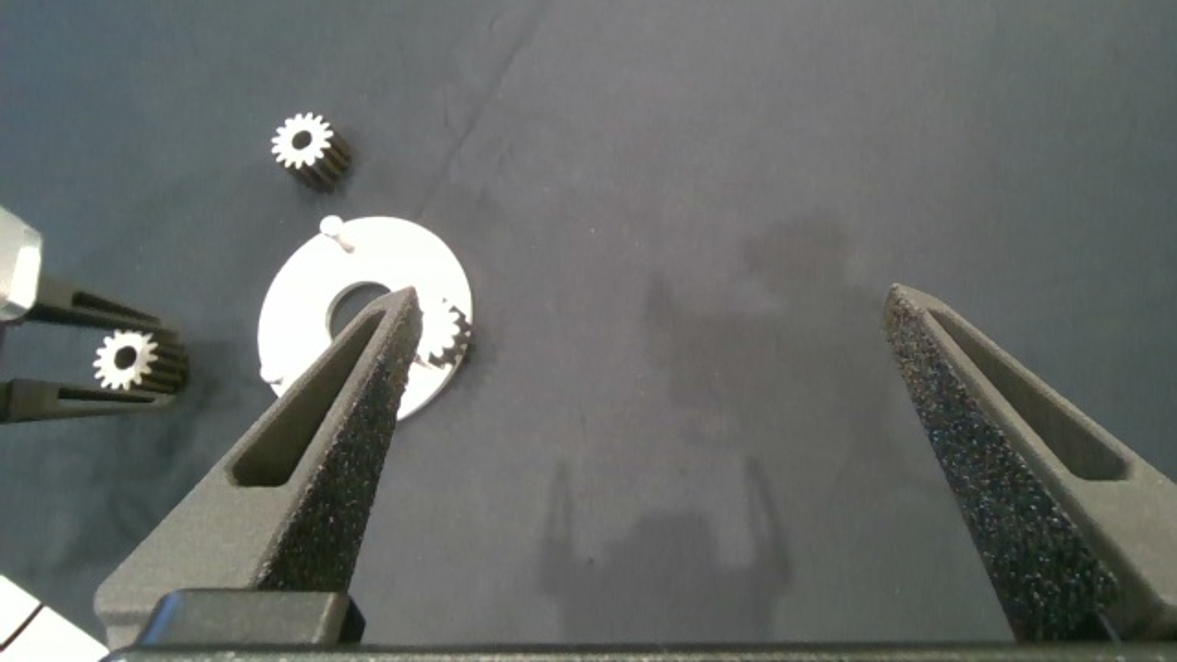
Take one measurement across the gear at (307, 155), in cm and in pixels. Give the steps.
Actual span: about 4.0 cm
Opposite edges: (293, 173), (332, 128)
Apparent span = sqrt((332 - 293)^2 + (173 - 128)^2) = 60 px
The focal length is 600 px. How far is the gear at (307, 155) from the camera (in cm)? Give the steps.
Depth = focal length * actual span / apparent span = 600 * 4.0 / 60 = 40.0 cm
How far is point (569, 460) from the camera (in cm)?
34.7
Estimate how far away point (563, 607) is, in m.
0.326
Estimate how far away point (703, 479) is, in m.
0.337
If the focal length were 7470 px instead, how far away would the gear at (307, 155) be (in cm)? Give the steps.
Depth = focal length * actual span / apparent span = 7470 * 4.0 / 60 = 498.0 cm
